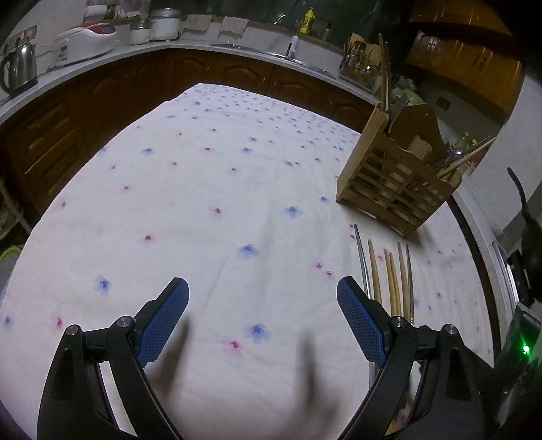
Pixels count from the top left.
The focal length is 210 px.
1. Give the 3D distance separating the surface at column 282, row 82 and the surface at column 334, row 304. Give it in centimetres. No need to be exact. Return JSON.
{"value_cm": 124}
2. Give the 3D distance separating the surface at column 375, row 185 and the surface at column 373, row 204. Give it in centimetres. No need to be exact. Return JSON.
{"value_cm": 3}
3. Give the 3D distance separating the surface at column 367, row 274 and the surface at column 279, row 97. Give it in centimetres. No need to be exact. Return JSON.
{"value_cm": 121}
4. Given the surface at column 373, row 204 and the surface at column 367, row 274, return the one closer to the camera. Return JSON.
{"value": "surface at column 367, row 274"}
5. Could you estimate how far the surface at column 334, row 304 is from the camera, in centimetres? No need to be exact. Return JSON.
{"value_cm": 18}
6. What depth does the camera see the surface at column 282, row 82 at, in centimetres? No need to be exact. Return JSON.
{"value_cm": 102}
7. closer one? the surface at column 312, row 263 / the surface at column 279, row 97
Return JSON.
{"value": "surface at column 312, row 263"}
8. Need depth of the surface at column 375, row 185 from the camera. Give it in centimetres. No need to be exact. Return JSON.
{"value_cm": 24}
